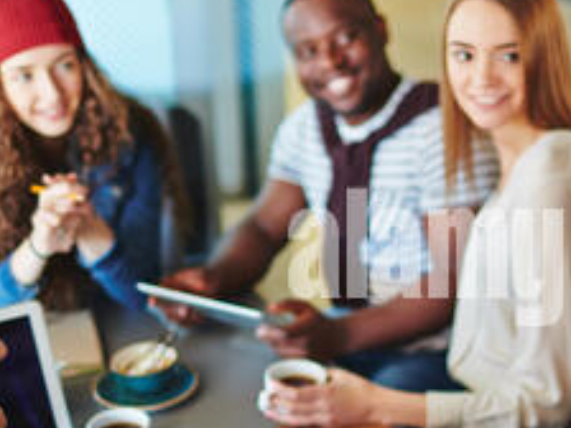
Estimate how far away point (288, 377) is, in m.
1.577
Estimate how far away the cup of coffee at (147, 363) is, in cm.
159.8
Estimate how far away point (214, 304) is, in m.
1.677
